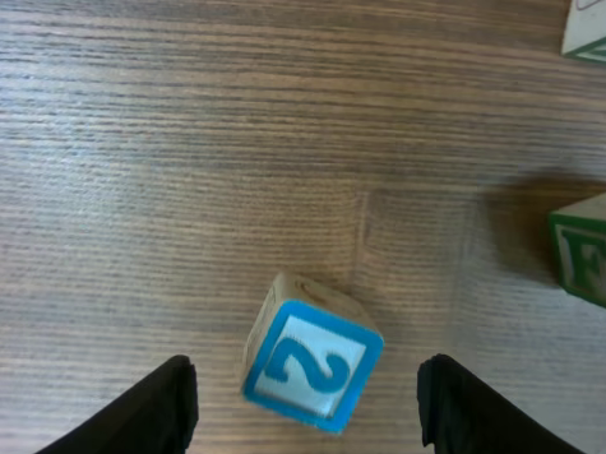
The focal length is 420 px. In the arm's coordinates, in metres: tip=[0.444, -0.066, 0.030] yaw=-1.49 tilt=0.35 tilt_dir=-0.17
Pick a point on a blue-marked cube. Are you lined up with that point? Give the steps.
Blue-marked cube: at (315, 343)
Where the gripper would land: (307, 359)
Error right in the picture ≈ 0.001 m
Error up in the picture ≈ 0.004 m
Picture right, in the arm's axes = (cos(yaw), sin(yaw)) = (cos(-1.49), sin(-1.49)) = (0.081, -0.997)
Picture up, in the arm's axes = (-sin(yaw), cos(yaw)) = (0.997, 0.081)
Move = error right * picture right + error up * picture up = 0.001 * (0.081, -0.997) + 0.004 * (0.997, 0.081) = (0.004, -0.001) m
New position = tip + move = (0.444, -0.066) + (0.004, -0.001) = (0.448, -0.067) m
Distance to move = sqrt(0.004^2 + (-0.001)^2) = 0.004 m
Lined up (within 0.02 m)? 0.004 < 0.02, so yes
